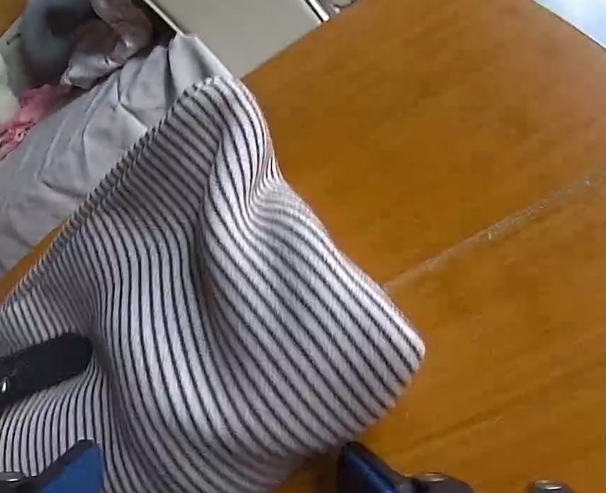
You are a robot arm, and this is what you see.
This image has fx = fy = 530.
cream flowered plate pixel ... Cream flowered plate not visible.
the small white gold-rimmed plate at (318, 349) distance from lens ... No small white gold-rimmed plate in this image.
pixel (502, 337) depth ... 156 mm.
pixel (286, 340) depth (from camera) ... 146 mm.
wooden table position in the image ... (565, 200)
